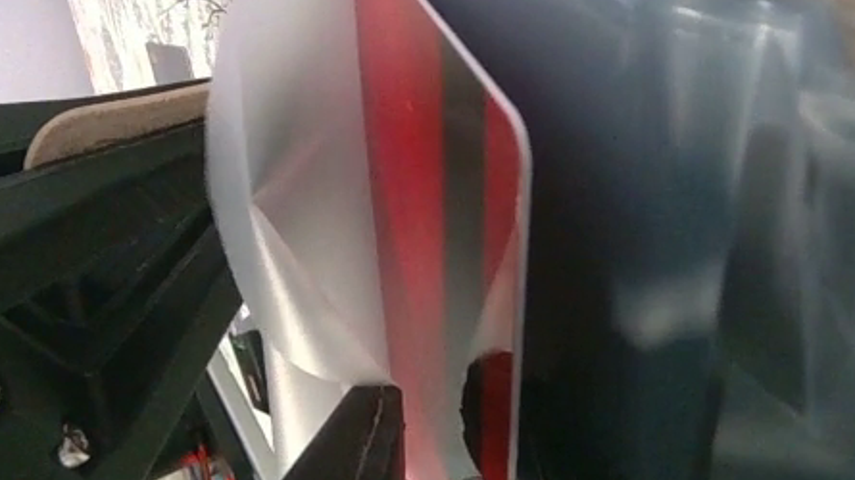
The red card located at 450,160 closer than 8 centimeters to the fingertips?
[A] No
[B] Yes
[B] Yes
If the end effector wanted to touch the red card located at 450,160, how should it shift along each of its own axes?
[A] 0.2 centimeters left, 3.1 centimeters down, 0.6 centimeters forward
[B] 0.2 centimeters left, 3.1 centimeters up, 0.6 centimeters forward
[B] 0.2 centimeters left, 3.1 centimeters up, 0.6 centimeters forward
